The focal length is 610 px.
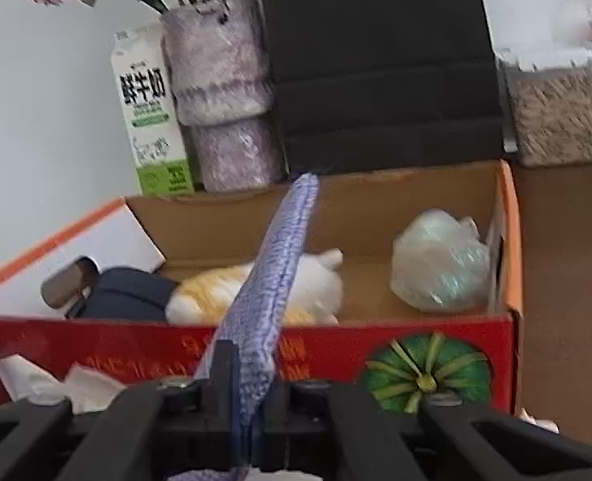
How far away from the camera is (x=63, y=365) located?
1.001ft

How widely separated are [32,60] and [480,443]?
0.99 m

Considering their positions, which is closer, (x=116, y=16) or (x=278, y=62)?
(x=278, y=62)

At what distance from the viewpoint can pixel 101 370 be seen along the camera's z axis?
297 millimetres

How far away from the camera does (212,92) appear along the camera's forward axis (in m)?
0.70

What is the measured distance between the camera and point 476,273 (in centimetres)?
36.3

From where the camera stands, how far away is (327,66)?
0.66m

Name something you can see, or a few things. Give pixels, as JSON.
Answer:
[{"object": "purple knitted cloth", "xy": [282, 259]}]

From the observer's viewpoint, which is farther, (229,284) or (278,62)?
(278,62)

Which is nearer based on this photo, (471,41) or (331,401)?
(331,401)

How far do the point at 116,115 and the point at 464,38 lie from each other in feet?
1.78

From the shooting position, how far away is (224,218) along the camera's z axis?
50.6cm

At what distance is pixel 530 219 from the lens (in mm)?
504

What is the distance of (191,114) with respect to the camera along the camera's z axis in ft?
2.35

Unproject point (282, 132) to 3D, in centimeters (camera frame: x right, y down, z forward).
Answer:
(-1.5, -12.6, 70.2)

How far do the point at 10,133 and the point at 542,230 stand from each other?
2.884ft

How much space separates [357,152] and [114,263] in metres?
0.32

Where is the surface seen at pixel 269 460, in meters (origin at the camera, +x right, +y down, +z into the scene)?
(-0.004, 0.037, 0.096)
